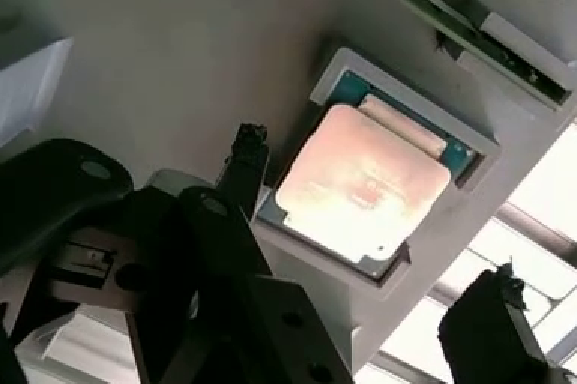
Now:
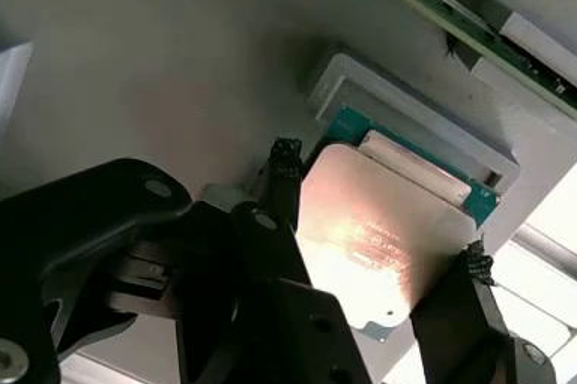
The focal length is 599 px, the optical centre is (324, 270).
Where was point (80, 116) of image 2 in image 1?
[112, 103]
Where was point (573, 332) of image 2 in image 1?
[553, 303]
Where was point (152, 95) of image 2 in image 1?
[176, 85]
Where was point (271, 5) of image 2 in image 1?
[282, 5]
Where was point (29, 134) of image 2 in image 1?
[66, 120]
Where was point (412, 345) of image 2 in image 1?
[407, 315]
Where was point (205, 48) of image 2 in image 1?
[224, 43]
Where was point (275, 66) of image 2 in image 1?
[285, 59]
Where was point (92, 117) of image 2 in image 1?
[122, 105]
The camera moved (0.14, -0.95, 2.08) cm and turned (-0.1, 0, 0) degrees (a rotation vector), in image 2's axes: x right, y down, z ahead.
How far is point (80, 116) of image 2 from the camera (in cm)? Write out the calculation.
Same point in image 1: (112, 103)
Lens distortion: small
With the camera's turn undone = (112, 103) rotated by (0.1, 0, 0) degrees = (112, 102)
Shift in x = 112 − 80 = 32 px
Pixels from centre = 112 − 324 = -212 px
Depth = (focal length × move right − pixels from centre × move ahead) ÷ shift = (599 × 0.14 − (-212) × 2.08) ÷ 32 = (83.86 − (-440.96)) ÷ 32 = 524.82 ÷ 32 = 16.4 cm
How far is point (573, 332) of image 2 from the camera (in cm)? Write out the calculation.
Same point in image 1: (553, 303)
Lens distortion: small
With the camera's turn undone = (553, 303) rotated by (0.1, 0, 0) degrees = (553, 302)
Shift in y = 302 − 332 = -30 px
Pixels from centre = 302 − 270 = 32 px
Depth = (focal length × move down − pixels from centre × move ahead) ÷ shift = (599 × (-0.95) − 32 × 2.08) ÷ (-30) = (-569.05 − 66.56) ÷ (-30) = -635.61 ÷ (-30) = 21.2 cm
